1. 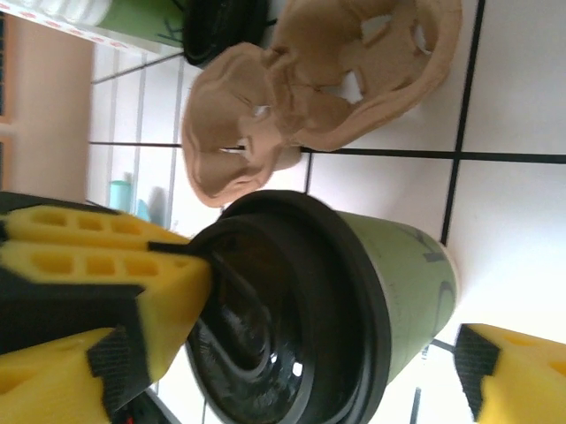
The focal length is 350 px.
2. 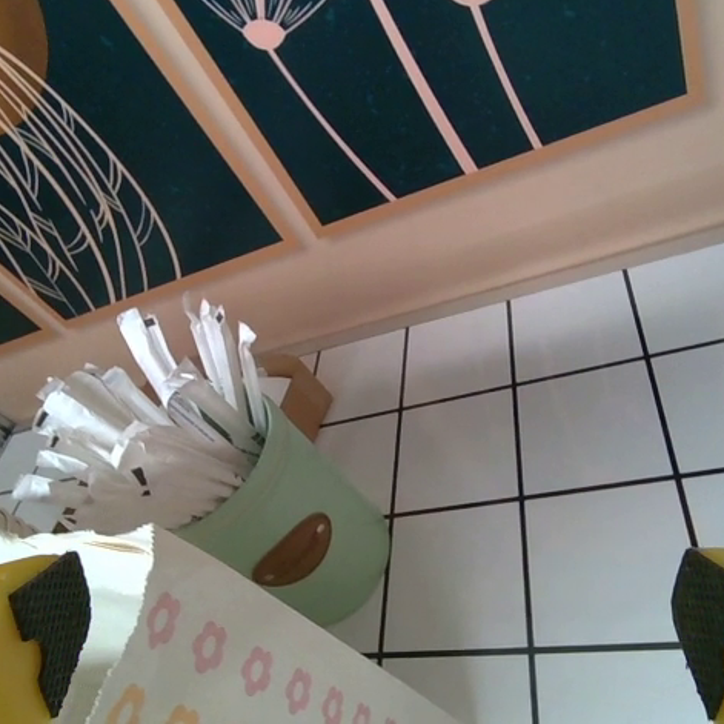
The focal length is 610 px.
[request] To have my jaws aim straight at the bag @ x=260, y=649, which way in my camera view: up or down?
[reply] Down
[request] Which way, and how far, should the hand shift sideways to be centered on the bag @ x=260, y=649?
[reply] 37 mm left
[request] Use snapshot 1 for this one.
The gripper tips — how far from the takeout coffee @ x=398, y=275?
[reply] 47 mm
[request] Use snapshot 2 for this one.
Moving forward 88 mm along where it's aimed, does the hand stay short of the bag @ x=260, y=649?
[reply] No
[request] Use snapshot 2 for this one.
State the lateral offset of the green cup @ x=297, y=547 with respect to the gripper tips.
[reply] 44 mm left
